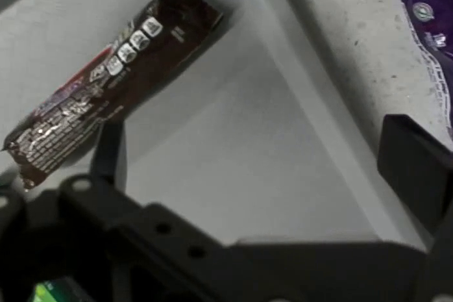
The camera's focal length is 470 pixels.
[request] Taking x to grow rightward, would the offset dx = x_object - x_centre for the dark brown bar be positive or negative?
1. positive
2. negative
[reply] 2
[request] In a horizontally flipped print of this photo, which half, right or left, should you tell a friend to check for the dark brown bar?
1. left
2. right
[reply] 2
